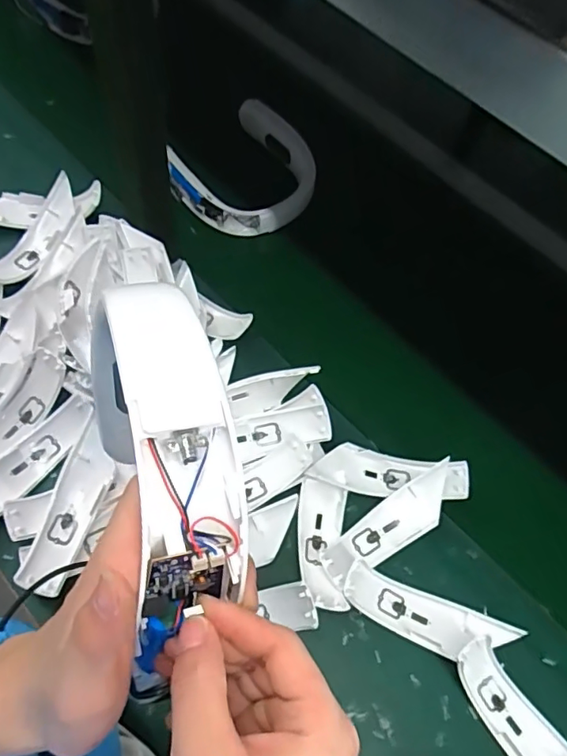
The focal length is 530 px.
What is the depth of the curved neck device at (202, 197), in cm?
78.2
